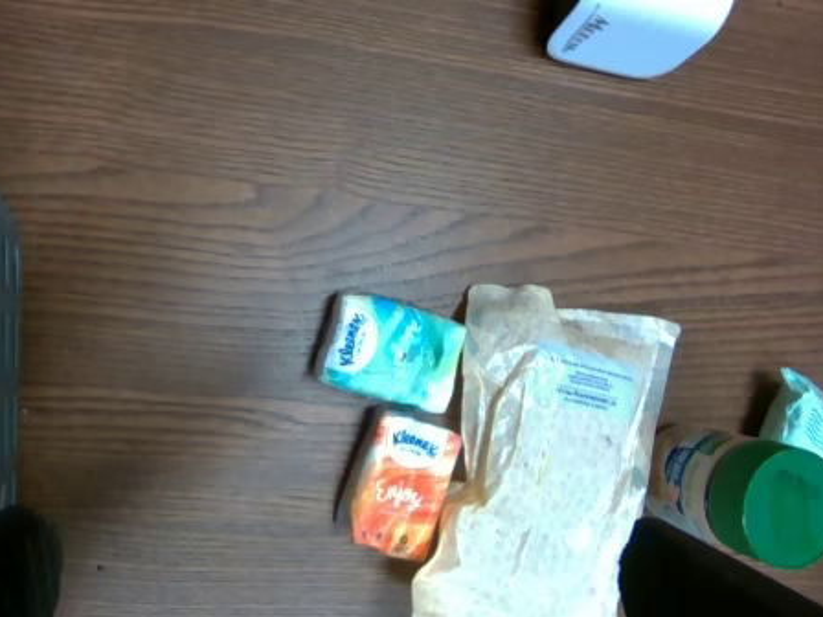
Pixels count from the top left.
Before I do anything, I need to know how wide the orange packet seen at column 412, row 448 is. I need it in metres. Probably around 0.054 m.
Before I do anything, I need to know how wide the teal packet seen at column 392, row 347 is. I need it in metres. Probably around 0.053 m.
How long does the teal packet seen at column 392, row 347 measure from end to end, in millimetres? Best guess, 76 mm.
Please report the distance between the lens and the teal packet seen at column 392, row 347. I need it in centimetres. Maybe 33.0 cm.
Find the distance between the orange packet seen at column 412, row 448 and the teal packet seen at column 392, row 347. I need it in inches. They're about 2.3 in apart.
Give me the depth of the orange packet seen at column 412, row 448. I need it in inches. The orange packet seen at column 412, row 448 sits about 13.2 in away.
